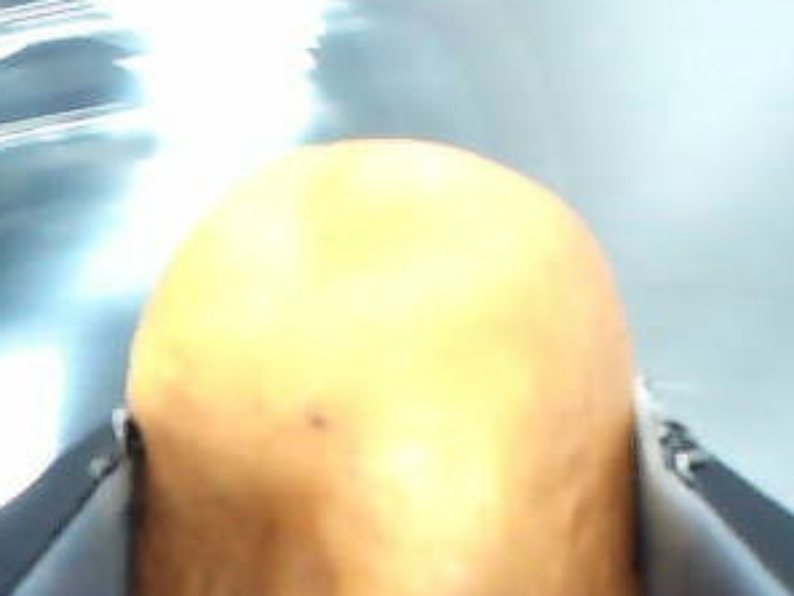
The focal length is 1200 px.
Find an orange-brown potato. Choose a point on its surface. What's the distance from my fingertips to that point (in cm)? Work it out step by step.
Where the fingertips would meet: at (389, 447), depth ≈ 13.4 cm
Orange-brown potato: at (383, 367), depth ≈ 10.5 cm
Forward = object depth - fingertip depth = 10.5 - 13.4 = -2.9 cm
Right of the fingertips ≈ 0.0 cm
Down from the fingertips ≈ -1.3 cm
Distance = √(forward² + right² + down²) = √((-2.9)² + 0.0² + (-1.3)²) = 3.2 cm
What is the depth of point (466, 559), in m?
0.101
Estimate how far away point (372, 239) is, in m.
0.116
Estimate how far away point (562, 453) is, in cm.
11.1
